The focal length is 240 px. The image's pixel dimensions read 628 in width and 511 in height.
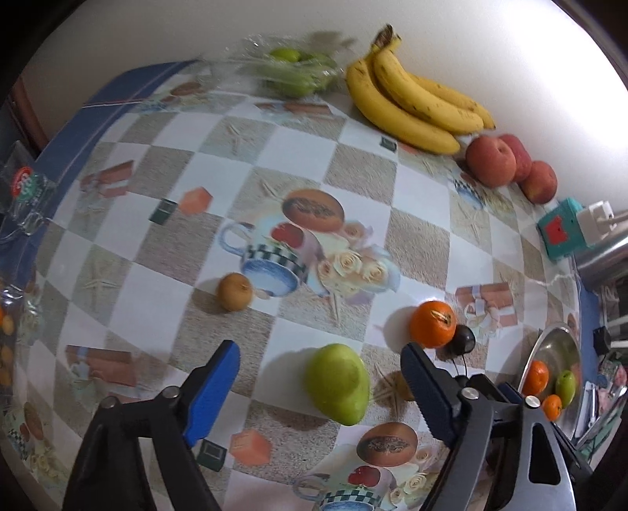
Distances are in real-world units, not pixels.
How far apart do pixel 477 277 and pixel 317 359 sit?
0.177m

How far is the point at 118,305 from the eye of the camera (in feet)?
0.473

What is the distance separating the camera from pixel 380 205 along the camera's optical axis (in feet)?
0.668

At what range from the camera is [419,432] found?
0.497ft

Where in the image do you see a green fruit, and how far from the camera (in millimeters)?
[338,383], 124 millimeters

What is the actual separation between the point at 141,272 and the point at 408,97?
0.312 meters

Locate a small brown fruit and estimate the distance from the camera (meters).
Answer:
(234, 292), 0.144 meters

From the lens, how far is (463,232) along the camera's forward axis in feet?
0.696

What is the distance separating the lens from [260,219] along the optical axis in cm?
18.4

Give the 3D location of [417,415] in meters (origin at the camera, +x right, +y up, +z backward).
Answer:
(0.078, -0.109, -0.156)

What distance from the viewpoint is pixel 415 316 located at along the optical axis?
16.3 centimetres

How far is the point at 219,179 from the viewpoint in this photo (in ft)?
0.620

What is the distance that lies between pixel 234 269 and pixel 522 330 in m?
0.301

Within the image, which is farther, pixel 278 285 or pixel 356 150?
pixel 356 150

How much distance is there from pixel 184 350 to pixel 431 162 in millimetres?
309

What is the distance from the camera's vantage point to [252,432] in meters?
0.137

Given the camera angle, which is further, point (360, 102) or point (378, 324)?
point (360, 102)

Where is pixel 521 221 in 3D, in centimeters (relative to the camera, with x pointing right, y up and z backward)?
(29.1, 7.8, -24.6)
